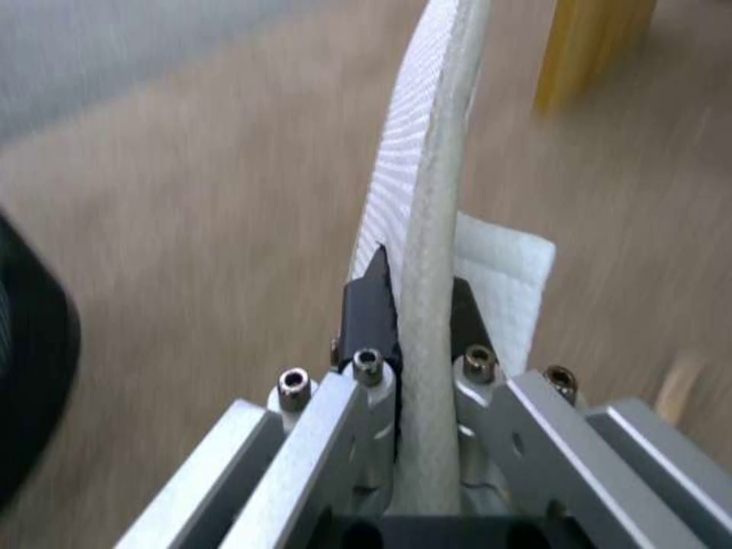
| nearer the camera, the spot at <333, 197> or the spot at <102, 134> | The spot at <333, 197>. |
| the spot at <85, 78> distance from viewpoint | 71.4 cm. |
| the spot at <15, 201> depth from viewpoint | 49.5 cm. |
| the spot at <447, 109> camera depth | 11.5 cm. |
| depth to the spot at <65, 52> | 78.6 cm. |
